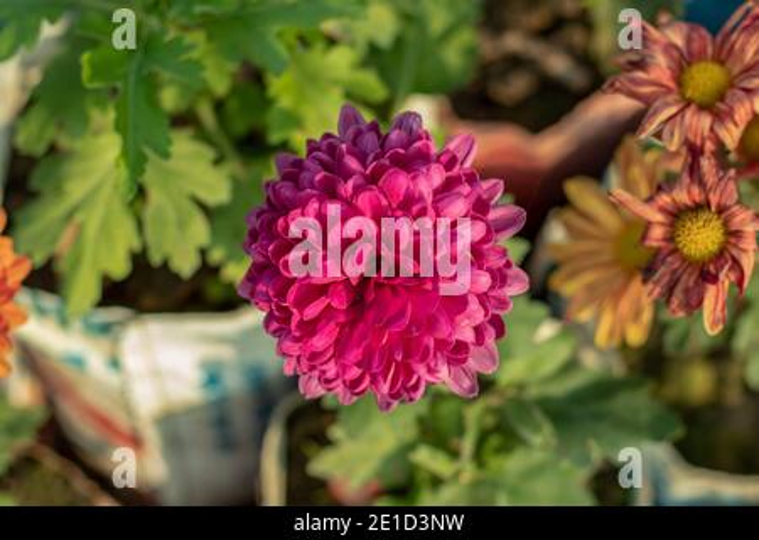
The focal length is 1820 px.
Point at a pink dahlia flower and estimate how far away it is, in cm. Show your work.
Location: (382, 306)
Endpoints: (355, 110), (402, 400)
Apparent span = √((402 − 355)² + (400 − 110)²) = 294 px
Real span ≈ 9.0 cm
Depth = focal length × real span ÷ apparent span = 1820 × 9.0 ÷ 294 = 55.7 cm
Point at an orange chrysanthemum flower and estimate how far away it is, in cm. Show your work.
Location: (608, 252)
Endpoints: (601, 346), (628, 139)
Apparent span = √((628 − 601)² + (346 − 139)²) = 209 px
Real span ≈ 7.8 cm
Depth = focal length × real span ÷ apparent span = 1820 × 7.8 ÷ 209 = 67.9 cm
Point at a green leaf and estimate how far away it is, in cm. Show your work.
Location: (81, 220)
Endpoints: (81, 140), (81, 313)
Apparent span = 313 − 140 = 173 px
Real span ≈ 6.7 cm
Depth = focal length × real span ÷ apparent span = 1820 × 6.7 ÷ 173 = 70.5 cm
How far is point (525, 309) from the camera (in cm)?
70.1
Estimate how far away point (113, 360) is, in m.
0.780
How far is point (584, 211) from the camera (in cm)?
69.6
